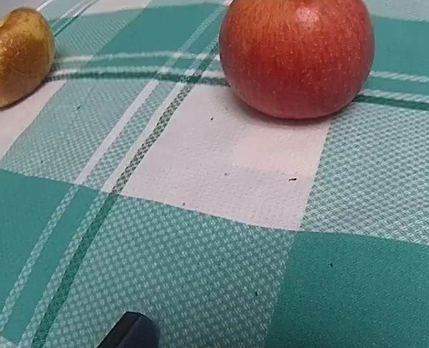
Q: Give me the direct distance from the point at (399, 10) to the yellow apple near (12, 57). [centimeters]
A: 25.6 centimeters
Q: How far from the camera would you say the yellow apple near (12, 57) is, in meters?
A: 0.221 meters
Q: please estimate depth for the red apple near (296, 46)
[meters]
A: 0.136 meters
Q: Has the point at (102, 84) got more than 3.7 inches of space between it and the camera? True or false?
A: True
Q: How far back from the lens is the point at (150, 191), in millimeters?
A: 157 millimeters
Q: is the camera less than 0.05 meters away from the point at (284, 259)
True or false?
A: False
